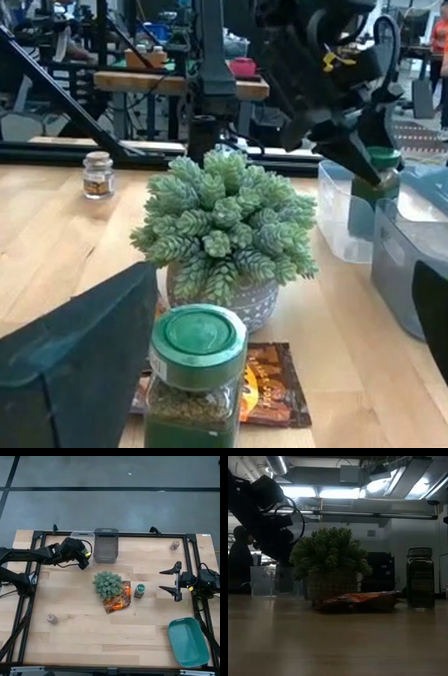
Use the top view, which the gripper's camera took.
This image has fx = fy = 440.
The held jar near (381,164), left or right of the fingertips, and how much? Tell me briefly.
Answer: 0.133 metres right to line up with the held jar near (381,164).
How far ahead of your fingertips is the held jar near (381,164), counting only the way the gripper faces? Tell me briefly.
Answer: 0.372 metres ahead.
